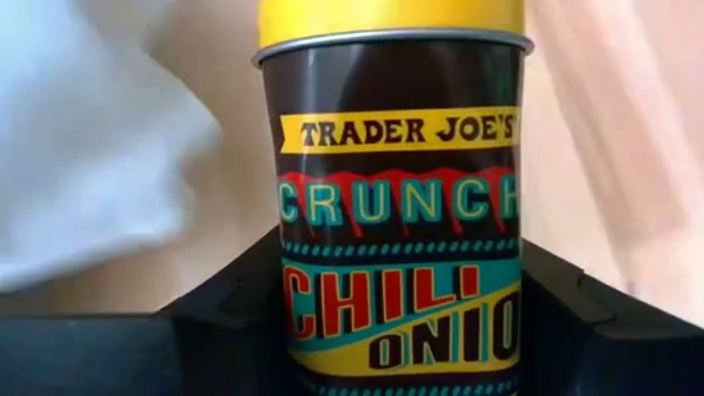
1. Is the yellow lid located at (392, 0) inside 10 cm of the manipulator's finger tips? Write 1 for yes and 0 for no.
1
